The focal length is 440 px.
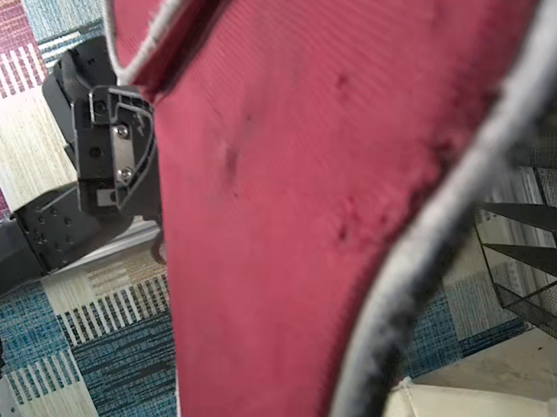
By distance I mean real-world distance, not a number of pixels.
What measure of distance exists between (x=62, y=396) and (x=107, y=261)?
0.823 feet

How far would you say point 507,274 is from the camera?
80.1 cm

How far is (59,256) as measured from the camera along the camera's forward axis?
0.365 metres

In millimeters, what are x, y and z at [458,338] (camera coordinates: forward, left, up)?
(869, -343, -233)

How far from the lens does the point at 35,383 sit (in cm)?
77.9

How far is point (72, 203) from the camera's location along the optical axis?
346 millimetres

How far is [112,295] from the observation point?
0.773m

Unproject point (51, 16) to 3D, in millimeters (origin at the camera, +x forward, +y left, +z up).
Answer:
(695, 364, 287)

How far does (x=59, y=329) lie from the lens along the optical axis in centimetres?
77.1

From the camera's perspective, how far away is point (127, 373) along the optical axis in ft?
2.615

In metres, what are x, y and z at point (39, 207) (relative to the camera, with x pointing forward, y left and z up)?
(0.365, 0.201, 0.001)

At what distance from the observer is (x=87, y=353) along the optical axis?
78.3 cm

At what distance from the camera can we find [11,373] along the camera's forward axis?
771 mm
